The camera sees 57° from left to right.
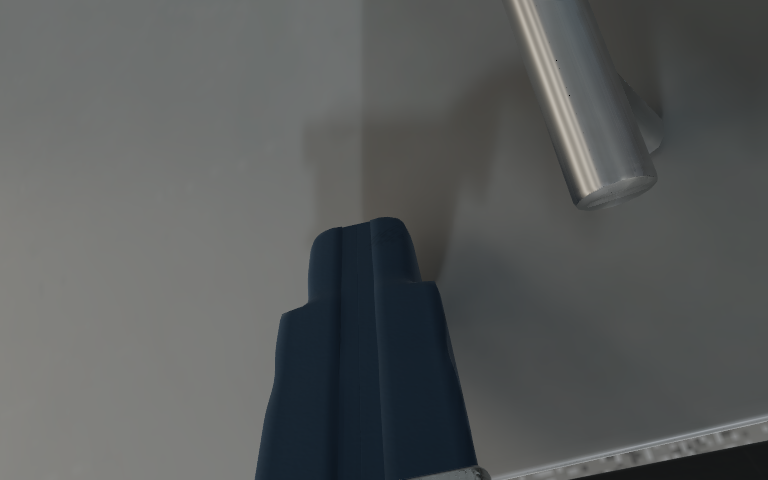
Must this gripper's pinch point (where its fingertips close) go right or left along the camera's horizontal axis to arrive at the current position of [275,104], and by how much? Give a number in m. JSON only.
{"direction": "left", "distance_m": 0.027}

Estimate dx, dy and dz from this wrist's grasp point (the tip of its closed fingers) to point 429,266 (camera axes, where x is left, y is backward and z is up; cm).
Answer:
(-1.3, -0.6, 0.2)

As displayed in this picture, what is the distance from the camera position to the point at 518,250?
0.484ft

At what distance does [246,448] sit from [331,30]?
0.369 feet

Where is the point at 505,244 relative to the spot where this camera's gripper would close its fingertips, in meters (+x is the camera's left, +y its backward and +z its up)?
(-0.029, 0.004, 0.007)

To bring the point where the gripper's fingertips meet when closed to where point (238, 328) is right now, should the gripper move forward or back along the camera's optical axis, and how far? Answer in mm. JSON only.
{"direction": "forward", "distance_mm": 39}

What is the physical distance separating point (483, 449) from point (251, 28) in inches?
5.22

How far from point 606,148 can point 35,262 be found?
0.224m

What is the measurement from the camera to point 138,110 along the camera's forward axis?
0.229 m

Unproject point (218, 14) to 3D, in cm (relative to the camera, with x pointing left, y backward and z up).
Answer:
(5.0, -21.2, 6.8)

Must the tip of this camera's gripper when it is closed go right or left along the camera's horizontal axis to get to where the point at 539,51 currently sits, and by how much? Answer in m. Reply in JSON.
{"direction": "right", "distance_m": 0.025}

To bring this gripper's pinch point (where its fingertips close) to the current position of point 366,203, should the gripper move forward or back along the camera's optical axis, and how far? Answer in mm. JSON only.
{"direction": "forward", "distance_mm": 18}

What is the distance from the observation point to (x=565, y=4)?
4.00 inches

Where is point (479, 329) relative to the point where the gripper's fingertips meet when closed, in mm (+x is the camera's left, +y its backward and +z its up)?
(-23, 3, -11)

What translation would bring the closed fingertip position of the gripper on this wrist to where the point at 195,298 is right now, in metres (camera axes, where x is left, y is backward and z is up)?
(0.052, -0.050, -0.009)

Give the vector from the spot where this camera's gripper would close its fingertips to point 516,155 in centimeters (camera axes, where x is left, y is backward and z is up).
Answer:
(-3.1, 0.3, 2.6)

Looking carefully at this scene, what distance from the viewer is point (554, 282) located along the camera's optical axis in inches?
5.60

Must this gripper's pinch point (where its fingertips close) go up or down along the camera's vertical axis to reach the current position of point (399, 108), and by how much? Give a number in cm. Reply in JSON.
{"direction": "up", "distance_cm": 4.0}

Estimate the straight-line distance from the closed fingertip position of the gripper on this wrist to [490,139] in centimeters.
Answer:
4.0

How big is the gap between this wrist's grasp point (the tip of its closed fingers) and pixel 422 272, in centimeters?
1.4
